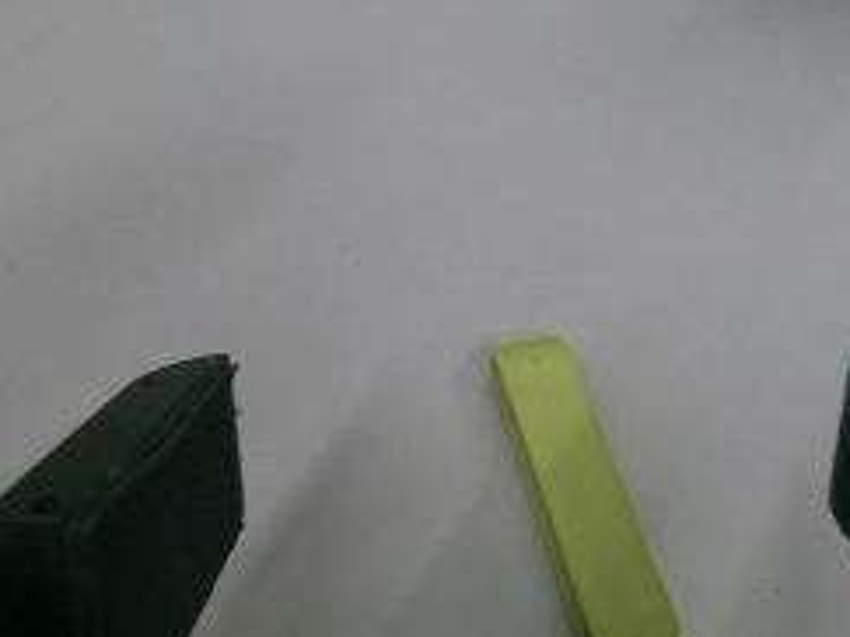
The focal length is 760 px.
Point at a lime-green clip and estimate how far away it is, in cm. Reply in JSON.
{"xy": [599, 537], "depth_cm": 11.5}
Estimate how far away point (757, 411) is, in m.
0.141
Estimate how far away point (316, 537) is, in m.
0.121
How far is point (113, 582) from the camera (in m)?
0.064
